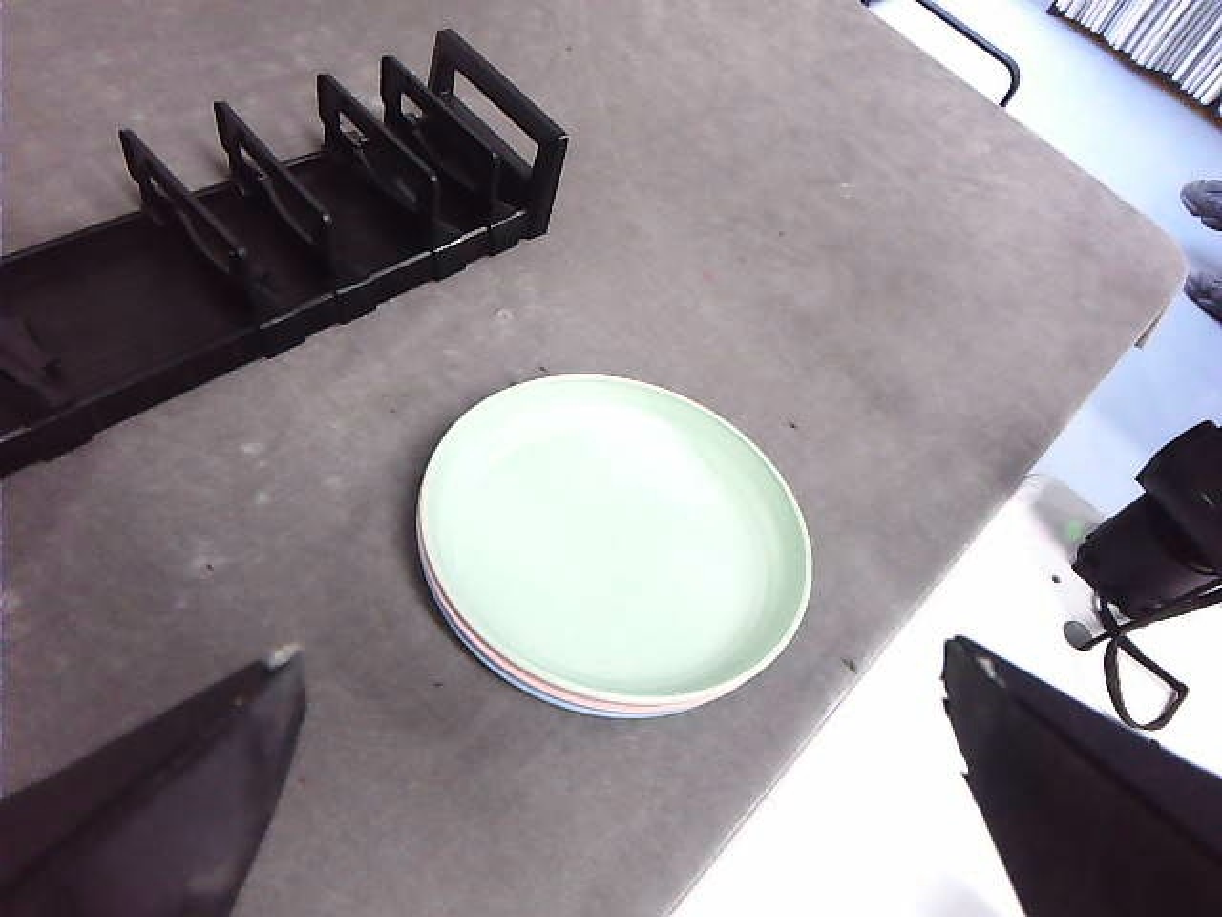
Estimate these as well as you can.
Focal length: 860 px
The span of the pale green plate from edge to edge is 20.7 cm.
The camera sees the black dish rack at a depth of 47.0 cm.
